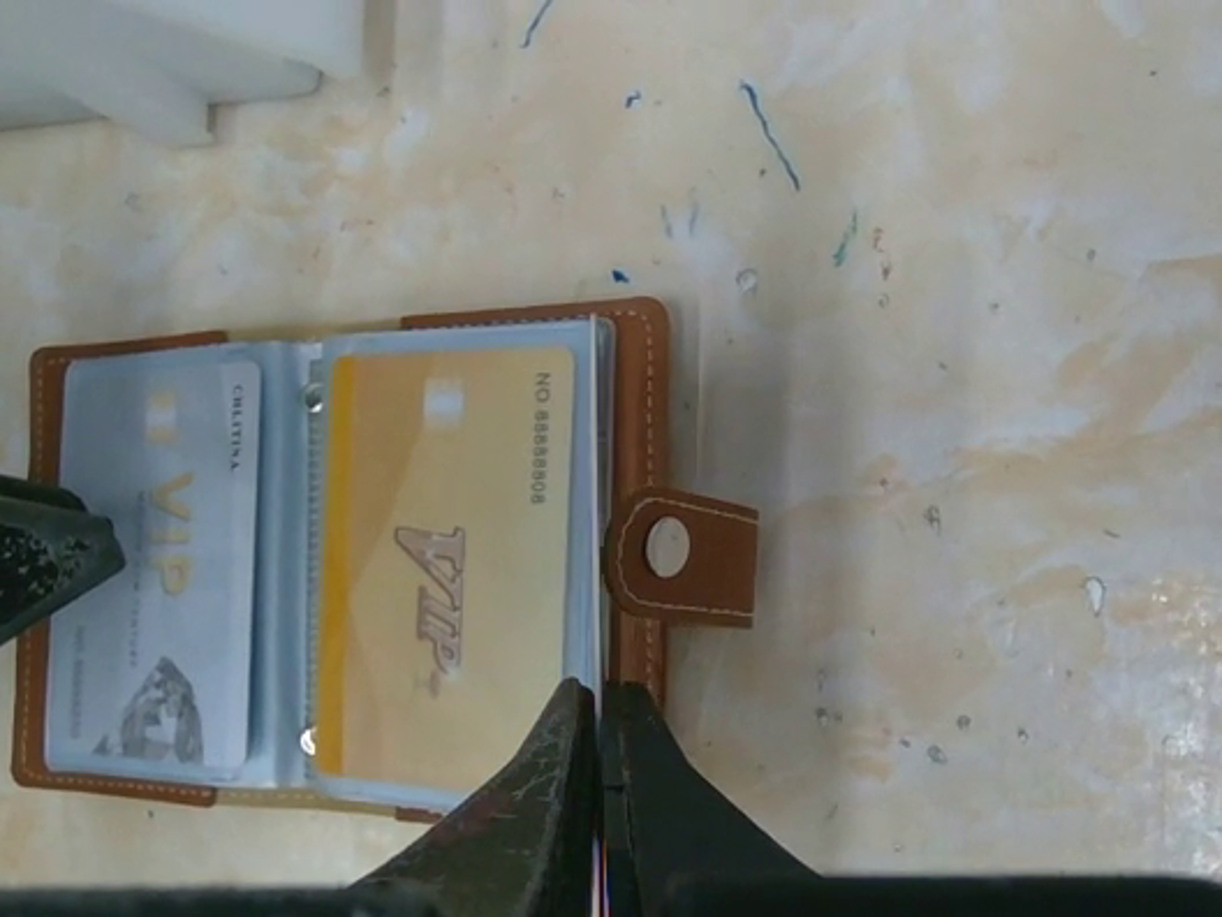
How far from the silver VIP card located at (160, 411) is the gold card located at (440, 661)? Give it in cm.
9 centimetres
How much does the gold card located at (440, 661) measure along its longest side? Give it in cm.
9 centimetres
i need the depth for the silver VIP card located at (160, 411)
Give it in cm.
22 centimetres
